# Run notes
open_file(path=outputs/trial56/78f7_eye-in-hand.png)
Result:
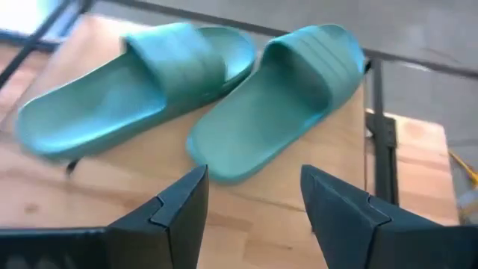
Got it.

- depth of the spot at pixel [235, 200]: 15.1 in
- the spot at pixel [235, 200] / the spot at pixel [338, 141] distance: 6.9 in
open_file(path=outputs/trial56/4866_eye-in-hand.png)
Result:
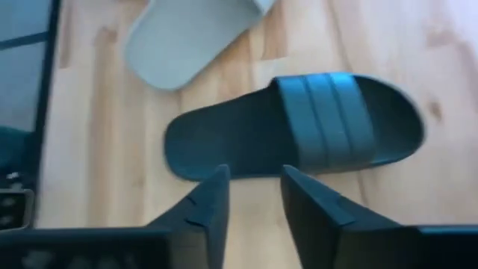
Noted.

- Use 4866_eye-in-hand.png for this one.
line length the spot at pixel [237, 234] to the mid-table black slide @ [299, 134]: 4.6 in
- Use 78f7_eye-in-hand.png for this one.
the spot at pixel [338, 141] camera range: 12.5 in
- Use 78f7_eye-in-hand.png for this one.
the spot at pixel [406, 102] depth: 52.5 in
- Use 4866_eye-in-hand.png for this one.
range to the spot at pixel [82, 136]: 11.9 in
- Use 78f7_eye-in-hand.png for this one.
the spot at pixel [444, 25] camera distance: 64.9 in
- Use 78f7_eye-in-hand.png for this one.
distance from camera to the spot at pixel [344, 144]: 12.4 in
